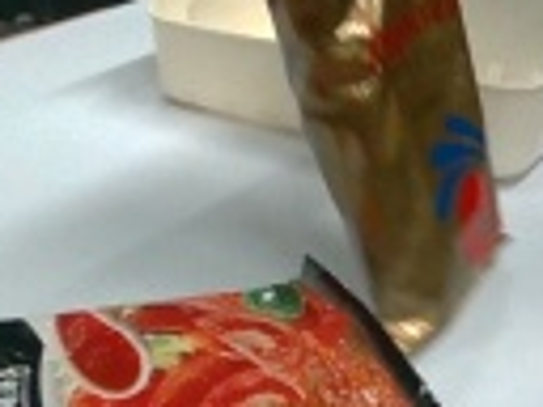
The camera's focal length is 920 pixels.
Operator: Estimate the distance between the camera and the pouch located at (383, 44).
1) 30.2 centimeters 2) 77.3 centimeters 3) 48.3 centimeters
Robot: 1
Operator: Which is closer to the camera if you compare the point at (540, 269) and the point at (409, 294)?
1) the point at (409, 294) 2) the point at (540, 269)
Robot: 1
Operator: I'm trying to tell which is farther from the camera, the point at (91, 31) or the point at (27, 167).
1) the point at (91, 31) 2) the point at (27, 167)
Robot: 1
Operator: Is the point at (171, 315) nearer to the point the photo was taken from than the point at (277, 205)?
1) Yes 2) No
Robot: 1
